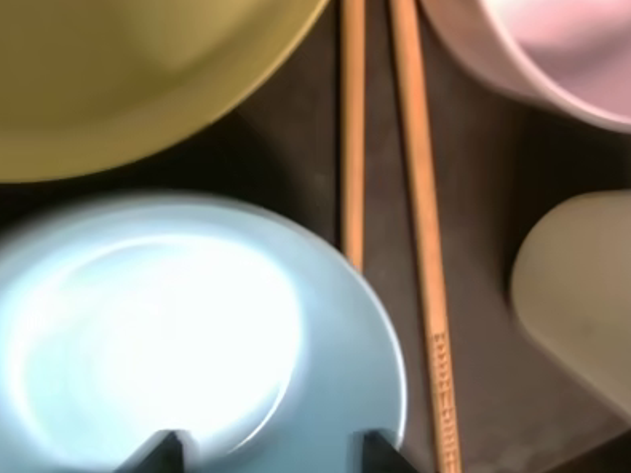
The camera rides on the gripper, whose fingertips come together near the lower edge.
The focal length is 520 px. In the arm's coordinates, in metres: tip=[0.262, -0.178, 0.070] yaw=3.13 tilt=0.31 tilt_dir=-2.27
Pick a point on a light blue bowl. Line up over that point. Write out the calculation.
Light blue bowl: pixel (162, 312)
Spot straight below the gripper: (218, 329)
Error right in the image ≈ -0.017 m
Error up in the image ≈ 0.007 m
Image right, in the arm's axes = (cos(yaw), sin(yaw)) = (cos(3.13), sin(3.13)) = (-1.000, 0.012)
Image up, in the arm's axes = (-sin(yaw), cos(yaw)) = (-0.012, -1.000)
Move = error right × image right + error up × image up = -0.017 × (-1.000, 0.012) + 0.007 × (-0.012, -1.000) = (0.017, -0.007) m
Goal = tip + move = (0.262, -0.178) + (0.017, -0.007) = (0.279, -0.185) m
Length of the move = √(0.017² + (-0.007)²) = 0.018 m
Lined up before the move (within 0.02 m)? 0.018 < 0.02, so yes
